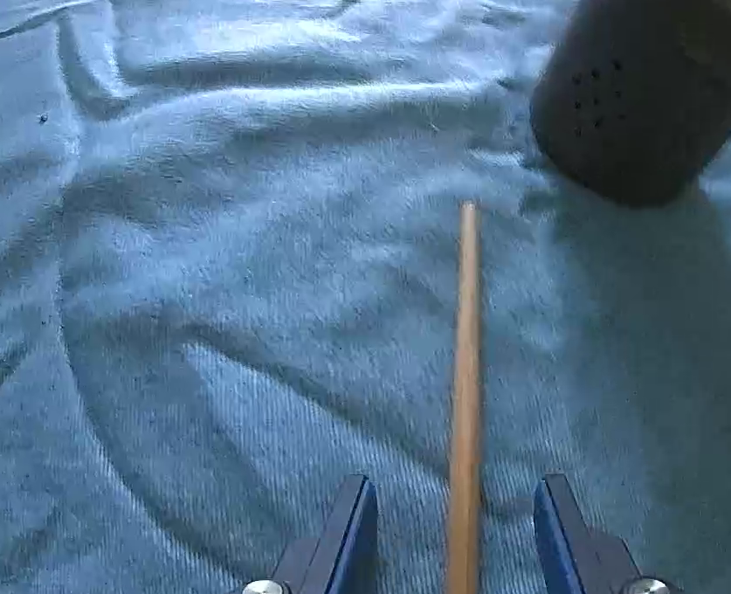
- Camera-to-blue towel seen at (x=200, y=294) range? Tell me briefly.
- I'd estimate 154 millimetres.
- Determine whether the lone wooden chopstick seen at (x=466, y=434) or the point at (x=253, y=151) is closer to the camera. Answer in a sentence.
- It looks like the lone wooden chopstick seen at (x=466, y=434) is nearer.
- Looking at this photo, is the point at (x=120, y=196) or the point at (x=636, y=513) farther from where the picture was taken? Tell me briefly.
- That's the point at (x=120, y=196).
- Hey, which is nearer the camera, the point at (x=135, y=154) or the point at (x=279, y=424)? Tell me briefly.
- Looks like the point at (x=279, y=424).
- Which is more close to camera, the point at (x=158, y=301) or the point at (x=372, y=577)? Tell me briefly.
- The nearer one is the point at (x=372, y=577).
